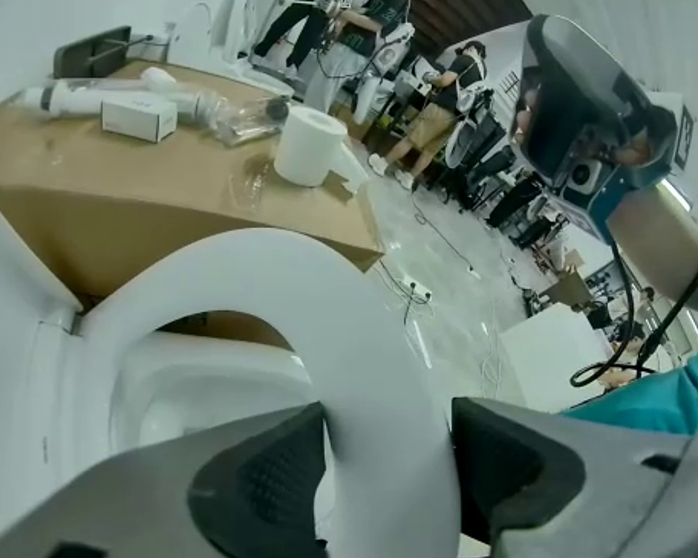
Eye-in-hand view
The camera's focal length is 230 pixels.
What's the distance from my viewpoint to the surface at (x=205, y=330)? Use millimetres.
425 mm
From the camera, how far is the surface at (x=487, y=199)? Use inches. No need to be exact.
122 in
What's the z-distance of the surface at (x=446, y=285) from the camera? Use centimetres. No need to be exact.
167 cm
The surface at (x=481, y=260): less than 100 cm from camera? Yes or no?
no
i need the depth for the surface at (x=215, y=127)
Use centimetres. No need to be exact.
36 cm
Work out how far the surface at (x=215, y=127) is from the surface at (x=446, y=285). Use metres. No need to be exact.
1.67 m
